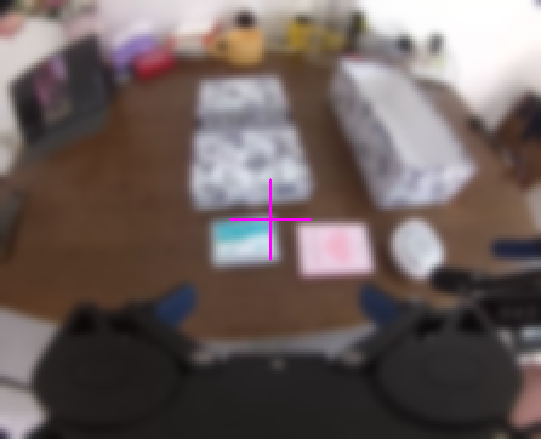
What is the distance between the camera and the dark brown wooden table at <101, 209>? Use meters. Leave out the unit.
0.319
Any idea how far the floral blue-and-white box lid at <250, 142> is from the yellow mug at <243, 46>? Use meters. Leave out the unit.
0.320
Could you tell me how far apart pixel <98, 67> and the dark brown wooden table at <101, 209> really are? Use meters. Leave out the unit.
0.350
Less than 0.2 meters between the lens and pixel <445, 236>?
No.
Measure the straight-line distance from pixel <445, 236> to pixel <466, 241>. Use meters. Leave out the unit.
0.054
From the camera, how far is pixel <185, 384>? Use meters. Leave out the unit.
0.048
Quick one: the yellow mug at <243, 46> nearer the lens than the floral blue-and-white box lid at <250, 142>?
No.
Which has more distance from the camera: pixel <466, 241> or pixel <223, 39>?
pixel <223, 39>
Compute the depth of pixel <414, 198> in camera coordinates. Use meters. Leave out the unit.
0.333
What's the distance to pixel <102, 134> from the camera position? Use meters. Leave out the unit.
0.393
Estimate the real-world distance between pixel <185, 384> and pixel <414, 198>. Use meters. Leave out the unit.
0.369
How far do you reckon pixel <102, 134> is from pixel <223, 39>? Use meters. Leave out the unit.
0.353
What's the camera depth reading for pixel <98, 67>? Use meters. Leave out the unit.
0.372
